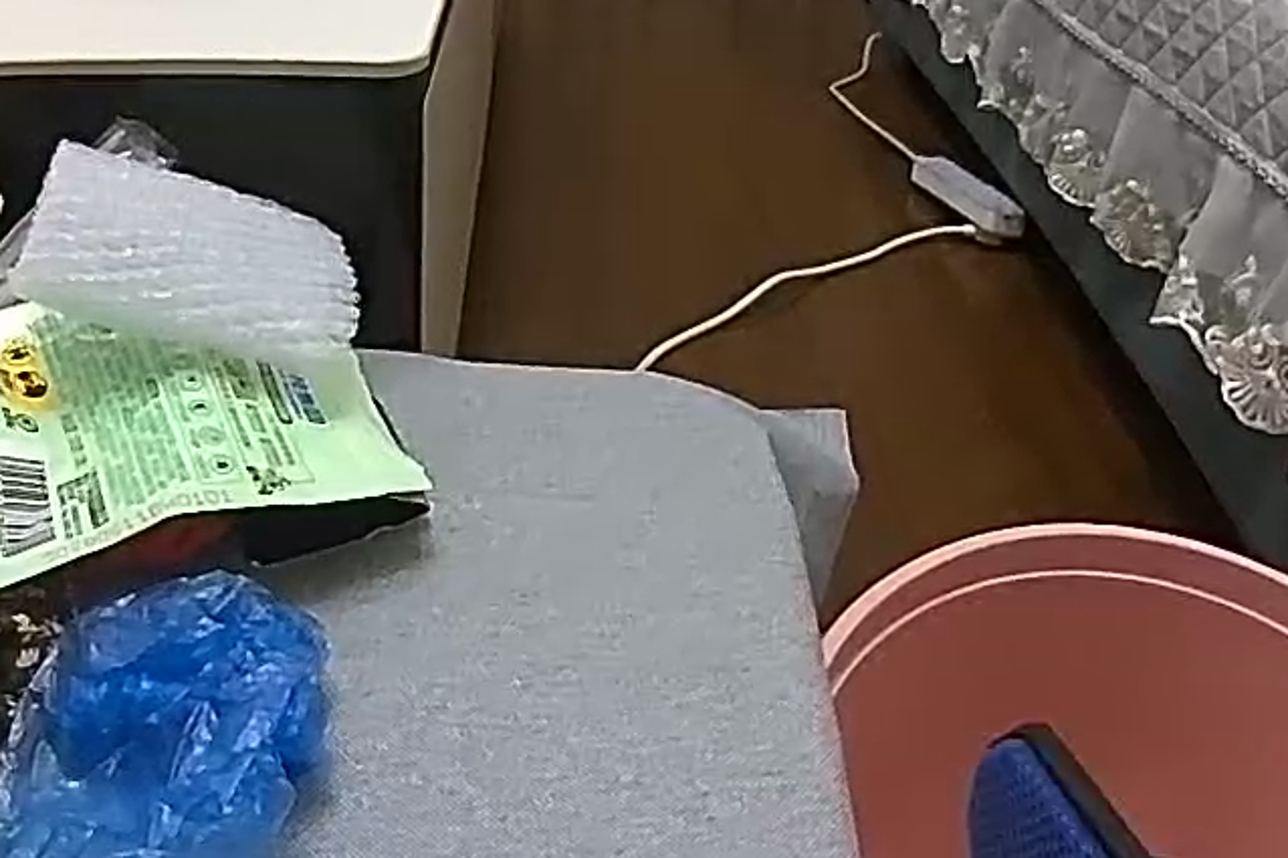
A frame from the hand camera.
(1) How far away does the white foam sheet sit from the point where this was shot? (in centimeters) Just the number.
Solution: 30.8
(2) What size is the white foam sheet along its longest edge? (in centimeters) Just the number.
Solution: 8.9
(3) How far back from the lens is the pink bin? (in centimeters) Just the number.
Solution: 39.8
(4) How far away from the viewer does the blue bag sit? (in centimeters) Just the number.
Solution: 24.6
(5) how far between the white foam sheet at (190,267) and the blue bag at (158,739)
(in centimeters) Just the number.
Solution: 12.2
